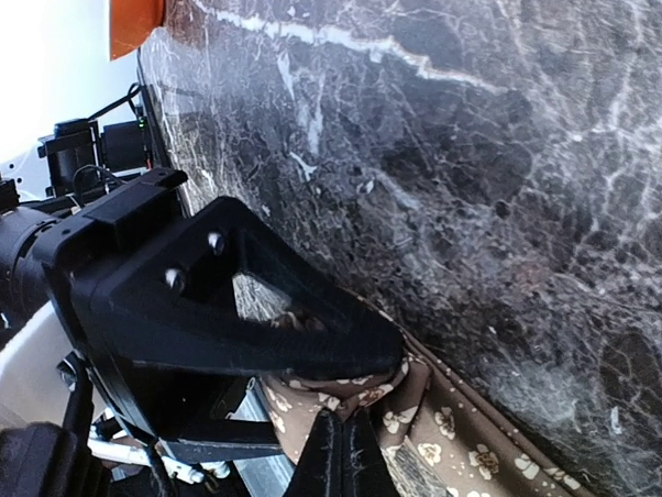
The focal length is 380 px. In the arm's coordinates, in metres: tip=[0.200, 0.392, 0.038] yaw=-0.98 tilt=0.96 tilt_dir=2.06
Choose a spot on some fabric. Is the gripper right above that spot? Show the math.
Fabric: at (427, 411)
Spot straight below the gripper: (378, 404)
Gap right in the picture ≈ 0.011 m
Gap up in the picture ≈ 0.001 m
Picture right, in the arm's axes = (cos(yaw), sin(yaw)) = (cos(-0.98), sin(-0.98)) = (0.557, -0.830)
Picture up, in the arm's axes = (-sin(yaw), cos(yaw)) = (0.830, 0.557)
Move = gap right × picture right + gap up × picture up = 0.011 × (0.557, -0.830) + 0.001 × (0.830, 0.557) = (0.007, -0.009) m
New position = tip + move = (0.200, 0.392) + (0.007, -0.009) = (0.207, 0.383) m
Length of the move = √(0.007² + (-0.009)²) = 0.011 m
Lined up (within 0.02 m)? 0.011 < 0.02, so yes
